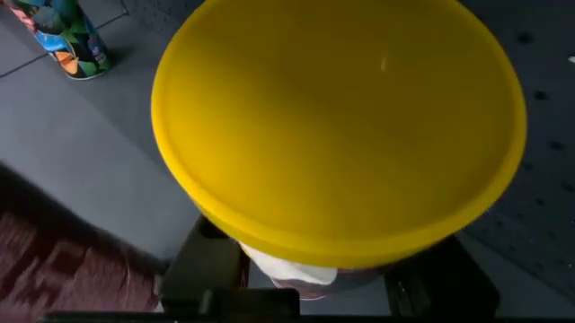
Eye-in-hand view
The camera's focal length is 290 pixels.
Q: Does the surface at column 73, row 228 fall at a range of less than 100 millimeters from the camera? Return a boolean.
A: False
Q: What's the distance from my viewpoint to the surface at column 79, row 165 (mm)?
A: 331 millimeters or so.
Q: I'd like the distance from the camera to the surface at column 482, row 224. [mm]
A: Estimated at 244 millimeters.
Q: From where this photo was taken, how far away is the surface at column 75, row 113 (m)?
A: Approximately 0.374 meters.
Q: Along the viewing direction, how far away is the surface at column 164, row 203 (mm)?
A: Maybe 302 millimeters.
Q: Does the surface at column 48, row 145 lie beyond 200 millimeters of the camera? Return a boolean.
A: True
